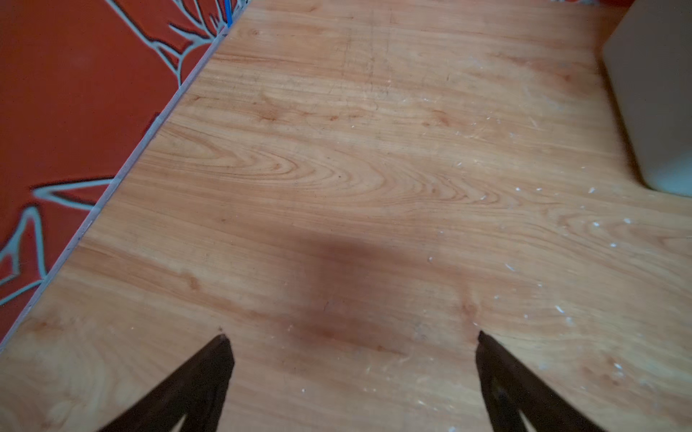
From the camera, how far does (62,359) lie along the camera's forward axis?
6.72 inches

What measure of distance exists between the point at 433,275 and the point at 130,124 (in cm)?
33.0

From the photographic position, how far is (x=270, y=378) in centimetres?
16.3

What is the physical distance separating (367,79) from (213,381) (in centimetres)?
29.0

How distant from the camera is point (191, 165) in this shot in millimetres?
242

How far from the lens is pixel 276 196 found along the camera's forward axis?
8.75 inches

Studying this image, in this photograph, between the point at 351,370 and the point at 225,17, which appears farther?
the point at 225,17

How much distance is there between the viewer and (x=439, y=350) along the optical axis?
16.7cm

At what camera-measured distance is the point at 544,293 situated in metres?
0.180

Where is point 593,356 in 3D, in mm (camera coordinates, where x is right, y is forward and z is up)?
(164, 163, -93)

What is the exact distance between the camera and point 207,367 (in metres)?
0.081

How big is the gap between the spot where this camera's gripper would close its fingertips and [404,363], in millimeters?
91

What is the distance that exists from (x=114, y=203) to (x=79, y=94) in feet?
0.316

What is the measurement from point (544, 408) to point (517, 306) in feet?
0.452

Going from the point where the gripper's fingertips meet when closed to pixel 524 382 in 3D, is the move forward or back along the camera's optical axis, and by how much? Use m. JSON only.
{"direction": "back", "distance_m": 0.025}

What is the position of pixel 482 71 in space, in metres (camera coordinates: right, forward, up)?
(0.154, 0.285, 0.152)

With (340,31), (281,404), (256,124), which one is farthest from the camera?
(340,31)

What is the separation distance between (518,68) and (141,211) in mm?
425

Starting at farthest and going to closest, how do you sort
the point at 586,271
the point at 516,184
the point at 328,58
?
1. the point at 328,58
2. the point at 516,184
3. the point at 586,271

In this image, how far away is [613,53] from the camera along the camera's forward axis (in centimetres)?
25.7

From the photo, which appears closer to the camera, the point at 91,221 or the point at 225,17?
the point at 91,221

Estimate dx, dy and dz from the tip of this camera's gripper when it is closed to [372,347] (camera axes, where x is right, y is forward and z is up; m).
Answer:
(0.015, 0.074, -0.039)

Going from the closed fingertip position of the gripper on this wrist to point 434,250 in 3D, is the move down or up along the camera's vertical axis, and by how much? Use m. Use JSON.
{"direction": "up", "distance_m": 0.020}

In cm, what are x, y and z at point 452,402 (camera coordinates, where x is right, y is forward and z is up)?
(6.5, 15.5, -11.5)

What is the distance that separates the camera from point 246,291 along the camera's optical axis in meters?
0.187

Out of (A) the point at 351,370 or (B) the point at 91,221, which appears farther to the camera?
(B) the point at 91,221

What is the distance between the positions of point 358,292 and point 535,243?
147 millimetres
